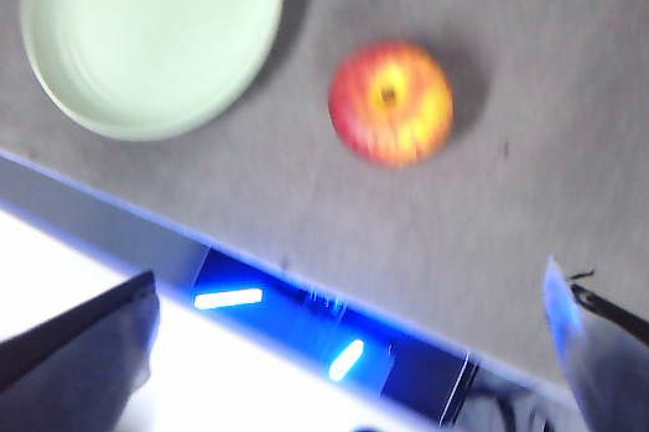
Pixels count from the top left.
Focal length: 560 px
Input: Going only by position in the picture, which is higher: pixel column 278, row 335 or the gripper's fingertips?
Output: The gripper's fingertips.
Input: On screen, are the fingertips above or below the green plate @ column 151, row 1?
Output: Below.
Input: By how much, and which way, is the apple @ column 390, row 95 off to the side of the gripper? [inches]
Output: Right 0.7 inches.
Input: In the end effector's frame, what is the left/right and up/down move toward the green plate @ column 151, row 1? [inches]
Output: Left 5.8 inches, then up 1.8 inches.
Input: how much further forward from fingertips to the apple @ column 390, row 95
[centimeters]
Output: 18.6 centimeters.
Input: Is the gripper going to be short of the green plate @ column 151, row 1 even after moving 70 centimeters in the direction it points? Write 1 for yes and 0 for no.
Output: 0
